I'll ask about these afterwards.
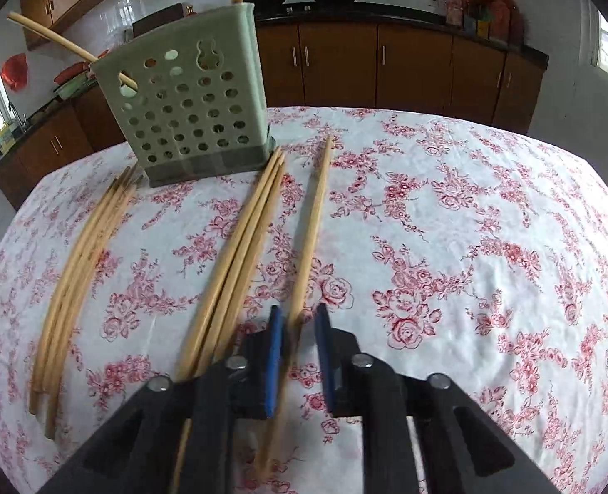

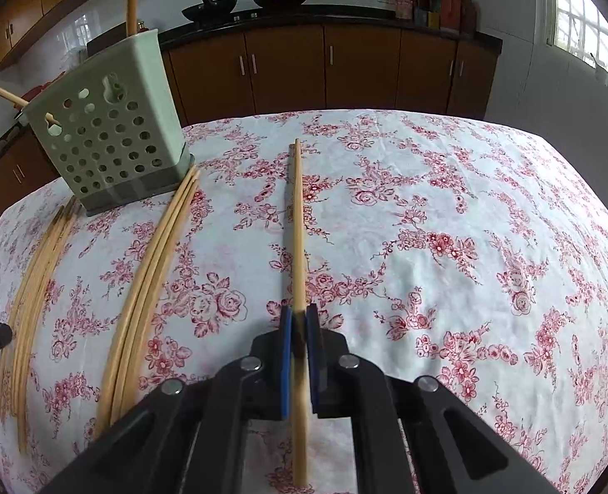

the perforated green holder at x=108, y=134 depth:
0.149m
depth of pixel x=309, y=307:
0.118m
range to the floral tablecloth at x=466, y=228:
0.170m
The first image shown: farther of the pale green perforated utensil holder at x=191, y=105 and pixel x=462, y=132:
Pixel x=462, y=132
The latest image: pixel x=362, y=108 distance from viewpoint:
1.292m
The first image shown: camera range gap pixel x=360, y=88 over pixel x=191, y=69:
1.005m
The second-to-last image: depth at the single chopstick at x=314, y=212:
0.178m
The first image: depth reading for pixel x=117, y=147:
0.305m
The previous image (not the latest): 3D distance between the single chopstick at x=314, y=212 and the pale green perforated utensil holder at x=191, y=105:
0.130m
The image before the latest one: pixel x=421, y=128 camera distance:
0.262m
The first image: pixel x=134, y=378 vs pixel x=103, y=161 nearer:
Pixel x=134, y=378
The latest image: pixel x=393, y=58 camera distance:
1.043m
